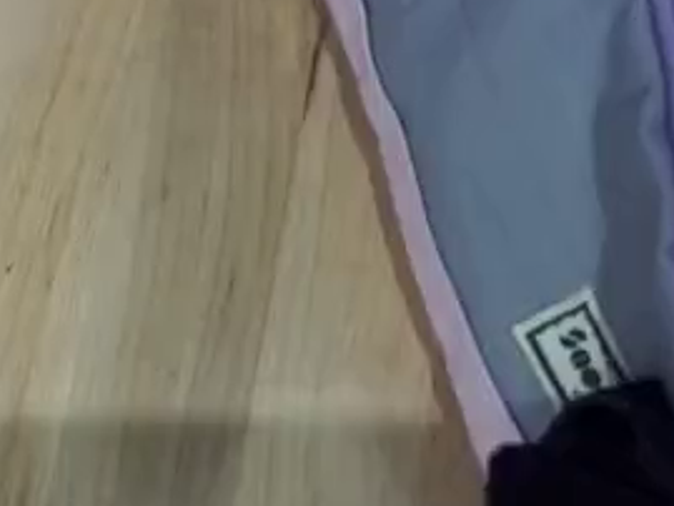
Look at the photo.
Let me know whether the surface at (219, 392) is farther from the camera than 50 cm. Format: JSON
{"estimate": false}
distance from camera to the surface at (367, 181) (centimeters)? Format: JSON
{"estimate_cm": 27.4}
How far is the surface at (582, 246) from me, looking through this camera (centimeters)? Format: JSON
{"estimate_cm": 19.4}
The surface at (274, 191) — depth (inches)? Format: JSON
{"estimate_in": 10.7}
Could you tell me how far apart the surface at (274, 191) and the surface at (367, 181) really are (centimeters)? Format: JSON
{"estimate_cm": 2.7}
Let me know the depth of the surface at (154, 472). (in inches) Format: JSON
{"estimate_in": 9.6}
